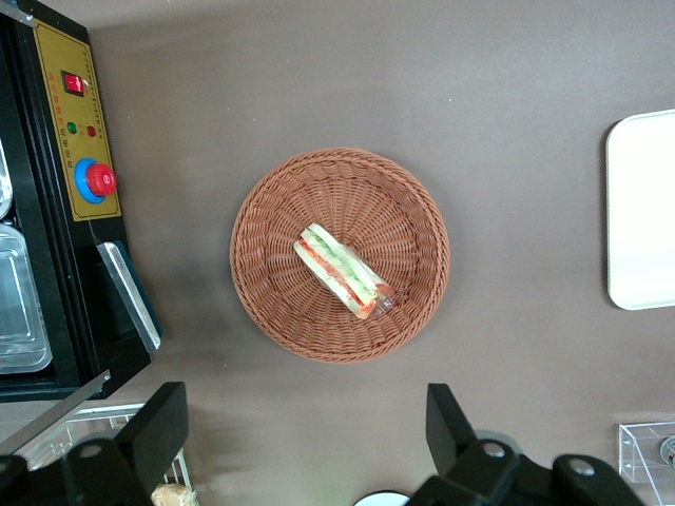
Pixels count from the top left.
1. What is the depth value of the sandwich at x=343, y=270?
0.504m.
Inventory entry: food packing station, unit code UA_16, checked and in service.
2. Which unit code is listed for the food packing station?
The unit code listed is UA_16.
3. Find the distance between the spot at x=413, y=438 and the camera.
0.655m.
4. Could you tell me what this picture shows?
A wrapped sandwich sits in a round wicker basket on a grey surface, with a black machine with a yellow control panel to the left, a white rectangular item to the right and black gripper parts at the bottom.
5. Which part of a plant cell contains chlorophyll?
The chloroplast
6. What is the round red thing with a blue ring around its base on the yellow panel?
A push button
